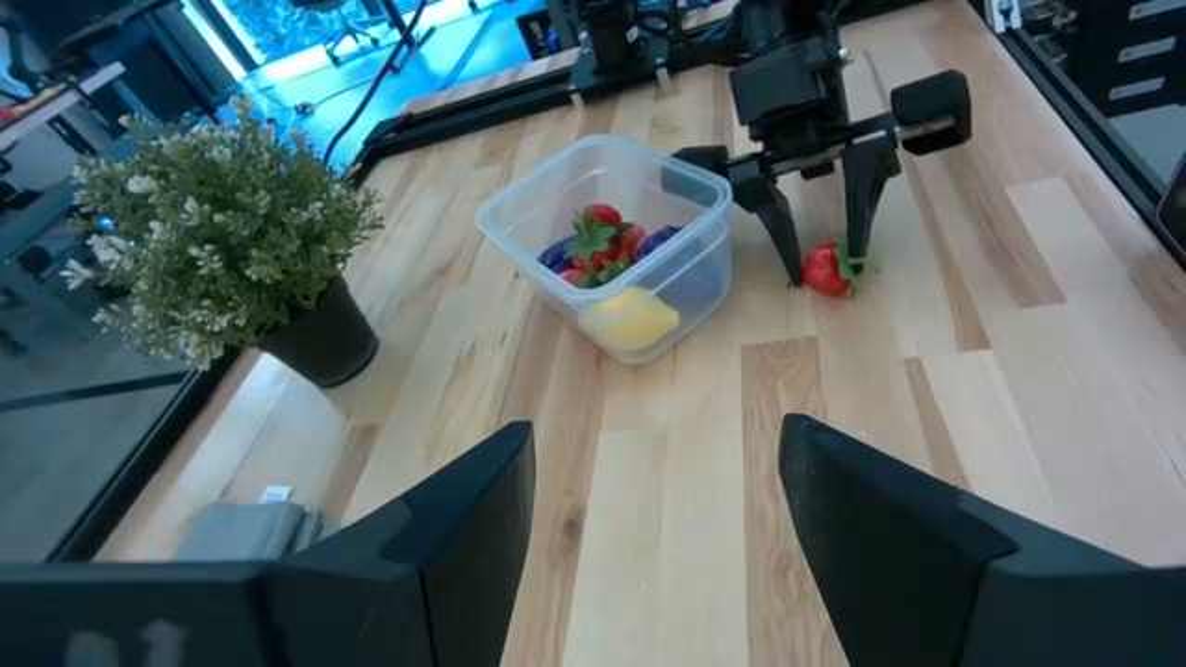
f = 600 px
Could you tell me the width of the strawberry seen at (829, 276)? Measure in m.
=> 0.029
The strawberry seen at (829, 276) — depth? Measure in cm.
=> 37.4
